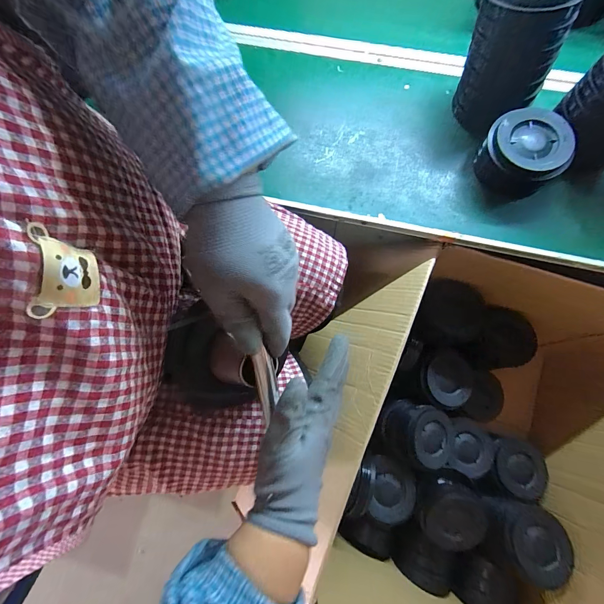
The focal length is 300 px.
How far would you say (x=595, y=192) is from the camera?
51.1 centimetres

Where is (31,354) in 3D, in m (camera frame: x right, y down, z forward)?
(-0.144, 0.028, 0.160)

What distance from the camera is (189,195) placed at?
182mm

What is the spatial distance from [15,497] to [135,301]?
0.395 ft

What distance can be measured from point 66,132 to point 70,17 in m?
0.061

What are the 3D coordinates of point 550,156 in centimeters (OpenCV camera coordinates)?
(37.4, -21.9, 45.1)

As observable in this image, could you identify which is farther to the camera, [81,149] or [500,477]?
[500,477]

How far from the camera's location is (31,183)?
0.159m

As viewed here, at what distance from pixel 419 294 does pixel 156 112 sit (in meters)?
0.433

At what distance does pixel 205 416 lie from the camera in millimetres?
327

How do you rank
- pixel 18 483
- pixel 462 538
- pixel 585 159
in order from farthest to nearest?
pixel 462 538 > pixel 585 159 > pixel 18 483

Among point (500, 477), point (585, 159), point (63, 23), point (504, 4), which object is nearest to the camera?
point (63, 23)

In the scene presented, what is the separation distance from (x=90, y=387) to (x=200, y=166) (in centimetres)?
14.4

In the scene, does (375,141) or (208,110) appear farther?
(375,141)

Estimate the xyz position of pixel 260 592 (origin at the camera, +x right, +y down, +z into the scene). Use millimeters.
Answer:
(-28, 198, 203)

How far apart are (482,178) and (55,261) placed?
595 millimetres

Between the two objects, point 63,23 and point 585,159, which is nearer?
point 63,23

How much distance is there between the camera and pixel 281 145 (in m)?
0.212

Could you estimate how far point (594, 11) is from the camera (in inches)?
23.80

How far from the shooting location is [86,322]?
0.166m

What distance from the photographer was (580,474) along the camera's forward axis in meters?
0.602

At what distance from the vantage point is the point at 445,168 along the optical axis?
0.519m

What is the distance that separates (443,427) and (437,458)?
62mm
